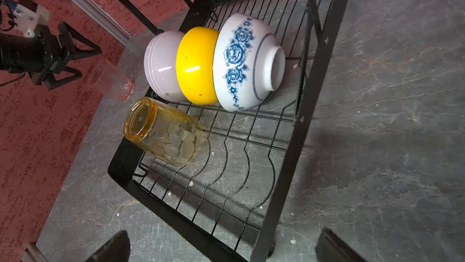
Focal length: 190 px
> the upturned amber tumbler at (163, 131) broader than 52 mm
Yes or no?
Yes
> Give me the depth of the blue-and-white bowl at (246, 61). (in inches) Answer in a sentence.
The camera is separated from the blue-and-white bowl at (246, 61) by 8.2 in.
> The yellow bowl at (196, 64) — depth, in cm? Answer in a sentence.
Measured from the camera, the yellow bowl at (196, 64) is 25.7 cm away.
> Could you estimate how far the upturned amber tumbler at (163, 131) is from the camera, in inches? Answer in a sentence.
The upturned amber tumbler at (163, 131) is at a depth of 10.2 in.
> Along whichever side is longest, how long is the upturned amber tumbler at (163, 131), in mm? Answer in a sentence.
Judging from the image, the upturned amber tumbler at (163, 131) is about 112 mm long.
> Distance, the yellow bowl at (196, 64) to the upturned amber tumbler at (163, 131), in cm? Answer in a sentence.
A straight line from the yellow bowl at (196, 64) to the upturned amber tumbler at (163, 131) would be 9.5 cm long.
